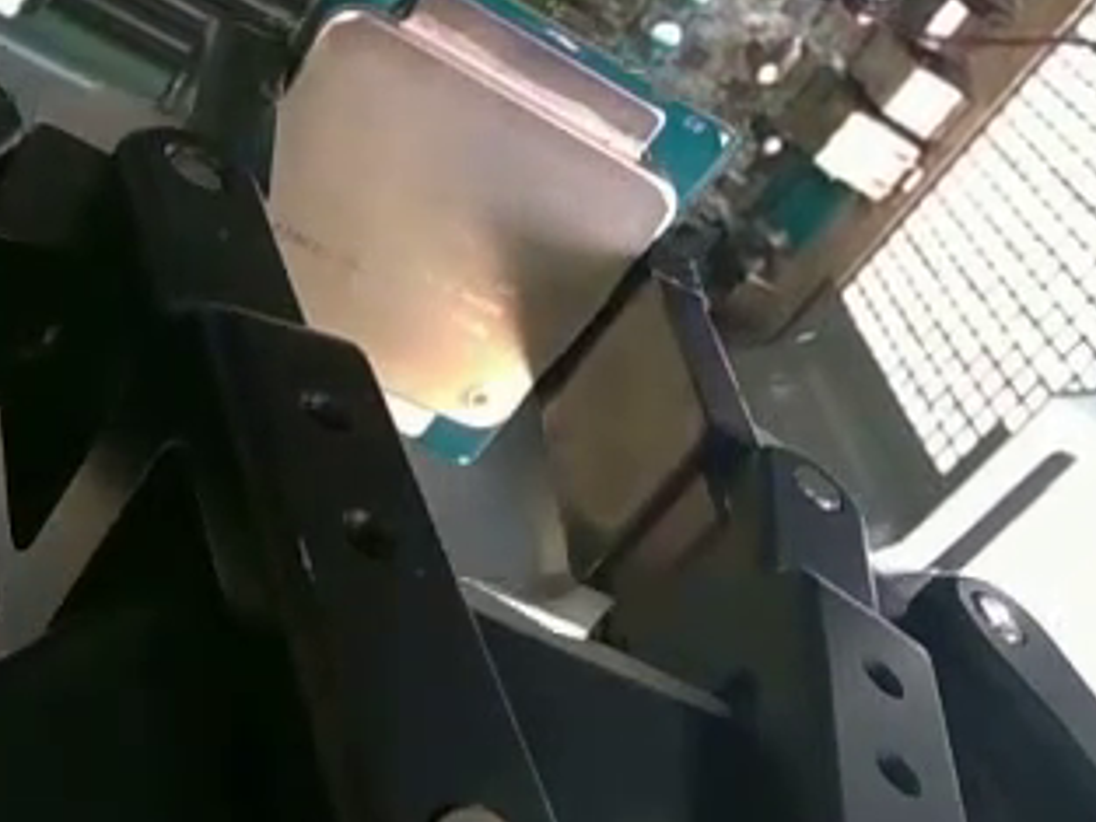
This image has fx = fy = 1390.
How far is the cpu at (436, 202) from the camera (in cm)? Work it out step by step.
Actual size ~ 4.1 cm
Edges: (275, 105), (602, 303)
Size in pixels = sqrt((602 - 275)**2 + (303 - 105)**2) = 382 px
Distance = focal length * actual size / size in pixels = 1390 * 4.1 / 382 = 14.9 cm
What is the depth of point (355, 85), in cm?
13.5
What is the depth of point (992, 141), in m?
0.336
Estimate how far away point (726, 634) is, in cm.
10.1
